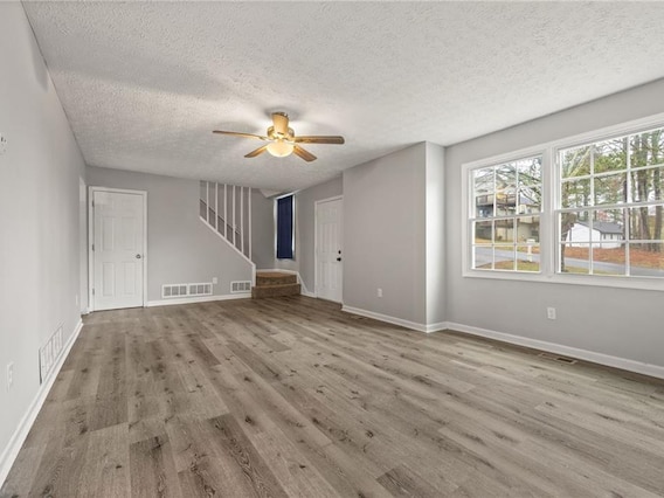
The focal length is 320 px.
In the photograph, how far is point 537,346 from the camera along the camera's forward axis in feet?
11.2

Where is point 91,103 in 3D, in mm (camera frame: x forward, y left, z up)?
(3146, 2323, 1409)

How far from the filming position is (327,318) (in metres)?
4.95

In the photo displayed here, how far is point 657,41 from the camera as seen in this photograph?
216 cm

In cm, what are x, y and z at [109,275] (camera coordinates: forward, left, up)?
(552, 378, -45)

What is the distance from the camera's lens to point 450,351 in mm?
3364

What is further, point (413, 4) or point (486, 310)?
point (486, 310)

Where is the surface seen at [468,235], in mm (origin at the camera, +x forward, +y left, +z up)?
(4149, -1774, 174)

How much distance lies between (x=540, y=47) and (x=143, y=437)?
3571 mm

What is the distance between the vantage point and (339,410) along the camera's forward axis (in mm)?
2130

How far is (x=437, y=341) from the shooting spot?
370cm

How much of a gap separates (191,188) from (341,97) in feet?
14.4

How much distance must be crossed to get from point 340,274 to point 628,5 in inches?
204

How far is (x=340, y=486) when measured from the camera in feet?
4.74

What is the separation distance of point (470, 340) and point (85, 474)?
356 cm

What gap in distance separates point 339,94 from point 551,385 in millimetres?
3023

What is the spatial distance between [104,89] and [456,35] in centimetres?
294

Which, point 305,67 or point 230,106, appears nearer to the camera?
point 305,67

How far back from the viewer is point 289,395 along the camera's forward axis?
2349 millimetres

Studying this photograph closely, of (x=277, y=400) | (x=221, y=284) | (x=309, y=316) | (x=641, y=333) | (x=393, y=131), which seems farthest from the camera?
(x=221, y=284)

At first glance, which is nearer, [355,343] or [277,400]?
[277,400]

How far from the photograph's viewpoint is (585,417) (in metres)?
2.03

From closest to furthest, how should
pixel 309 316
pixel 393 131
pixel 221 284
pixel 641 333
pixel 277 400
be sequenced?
1. pixel 277 400
2. pixel 641 333
3. pixel 393 131
4. pixel 309 316
5. pixel 221 284
